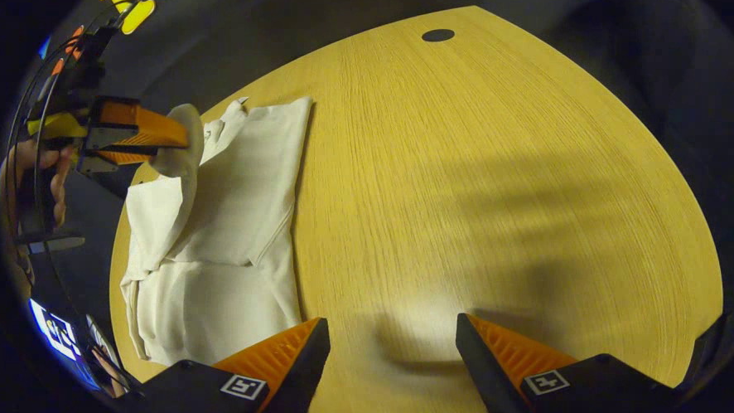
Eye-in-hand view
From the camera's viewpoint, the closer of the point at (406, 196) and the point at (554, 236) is the point at (554, 236).
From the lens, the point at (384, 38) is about 409 mm away.
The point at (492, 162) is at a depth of 213 mm.
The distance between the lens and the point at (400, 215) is 225 mm.
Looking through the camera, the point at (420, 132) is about 260 mm away.
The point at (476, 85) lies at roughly 265 mm from the camera.
